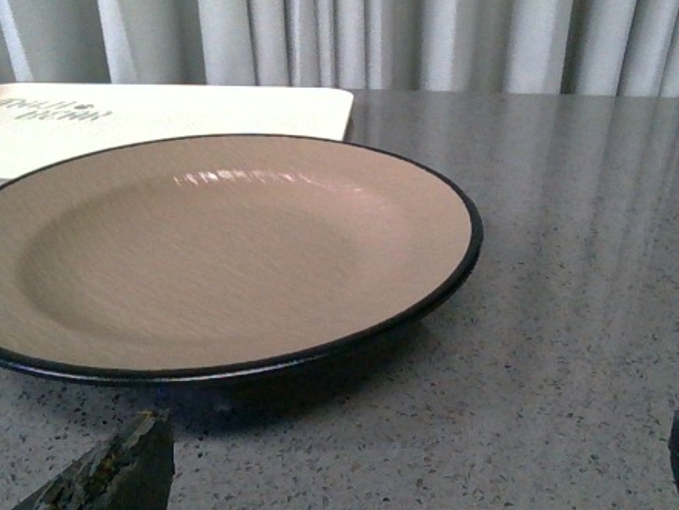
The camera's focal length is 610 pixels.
Distance from the spot at pixel 372,91 to the plate seen at 206,243 in centimeters? Answer in JSON. -> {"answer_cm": 41.3}
Give me the range from the camera to the plate seen at 206,243. (in centimeters) Answer in JSON. -> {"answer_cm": 30.6}
Please report how much more distance separates the camera from the spot at pixel 91,131 than from the spot at pixel 106,191. (in centimeters) Answer in JSON. -> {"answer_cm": 22.8}
please estimate depth for the tray seen at 99,122
(in centimeters) Answer in JSON. -> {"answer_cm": 56.9}
Is the spot at pixel 541,280 more in the foreground than the spot at pixel 300,59? Answer in JSON. -> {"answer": true}
Which lies at the greater depth: the spot at pixel 372,91 or the spot at pixel 596,226? Answer in JSON. -> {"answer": "spot at pixel 372,91"}
From the viewpoint of this shot, is the spot at pixel 42,335 under 33 centimeters away? Answer in JSON. -> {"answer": true}
